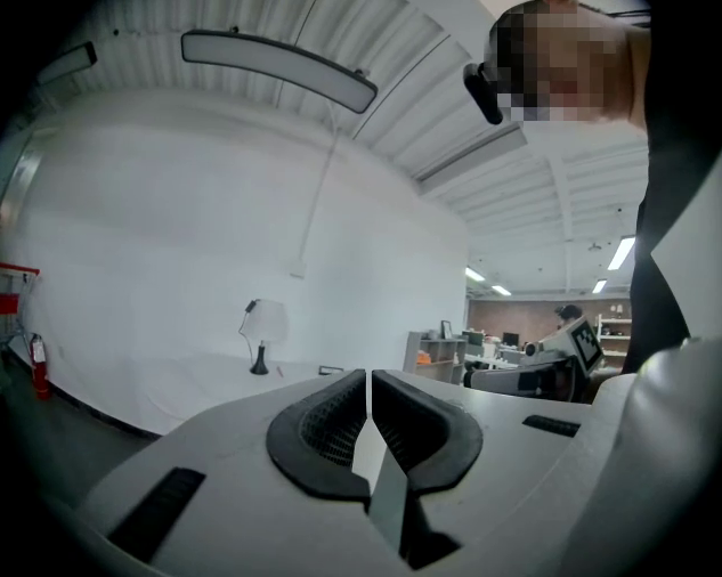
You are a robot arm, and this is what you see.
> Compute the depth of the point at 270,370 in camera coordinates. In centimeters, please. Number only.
81.8
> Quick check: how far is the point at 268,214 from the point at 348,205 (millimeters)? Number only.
596
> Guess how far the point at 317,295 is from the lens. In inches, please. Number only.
44.0
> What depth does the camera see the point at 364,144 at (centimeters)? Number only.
136.2
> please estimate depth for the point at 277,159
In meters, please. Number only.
0.999
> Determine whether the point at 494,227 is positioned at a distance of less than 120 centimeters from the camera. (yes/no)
no
